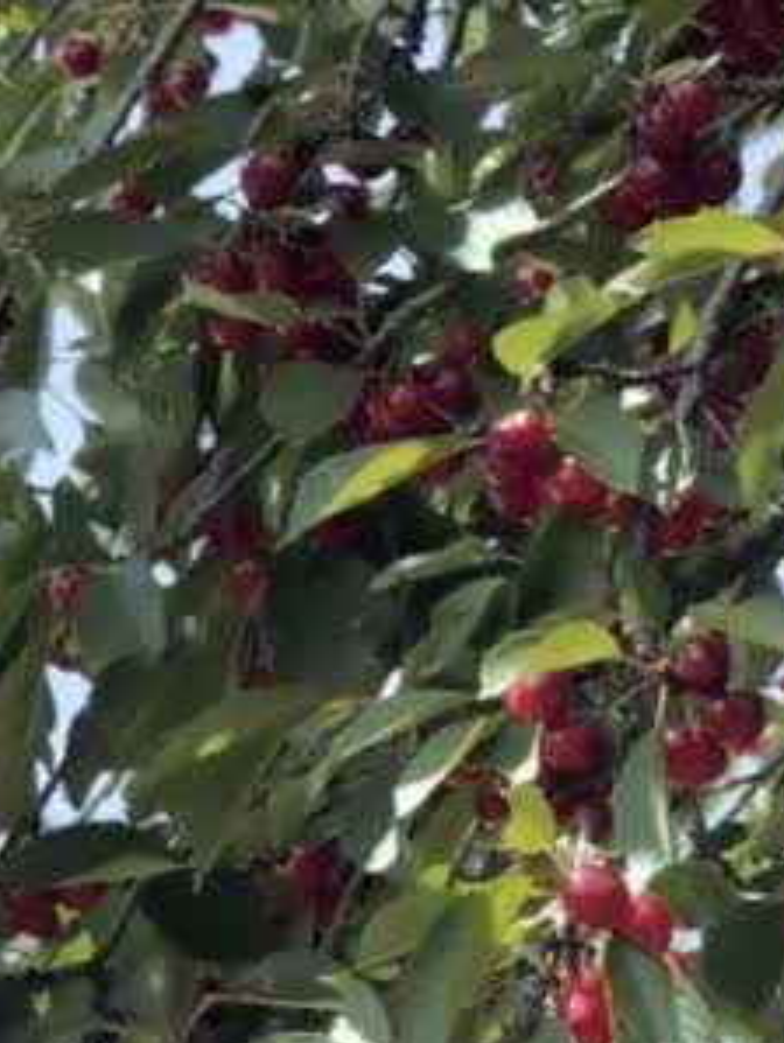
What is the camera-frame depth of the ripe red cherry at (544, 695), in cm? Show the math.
Edge pixels: (503, 697), (575, 696)
Physical size across the line of sight ≈ 2.2 cm
Apparent size = √((575 − 503)² + (697 − 696)²) = 72 px
Focal length ≈ 7510 px
Distance = focal length × physical size ÷ apparent size = 7510 × 2.2 ÷ 72 = 229.5 cm
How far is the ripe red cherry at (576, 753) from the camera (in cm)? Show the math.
Edge pixels: (540, 750), (605, 750)
Physical size across the line of sight ≈ 2.0 cm
Apparent size = 605 − 540 = 65 px
Distance = focal length × physical size ÷ apparent size = 7510 × 2.0 ÷ 65 = 231.1 cm
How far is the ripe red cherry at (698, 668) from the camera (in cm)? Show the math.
Edge pixels: (665, 665), (731, 665)
Physical size across the line of sight ≈ 2.0 cm
Apparent size = 731 − 665 = 66 px
Distance = focal length × physical size ÷ apparent size = 7510 × 2.0 ÷ 66 = 227.6 cm
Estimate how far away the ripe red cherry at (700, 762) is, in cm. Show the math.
Edge pixels: (663, 757), (729, 757)
Physical size across the line of sight ≈ 2.0 cm
Apparent size = 729 − 663 = 66 px
Distance = focal length × physical size ÷ apparent size = 7510 × 2.0 ÷ 66 = 227.6 cm
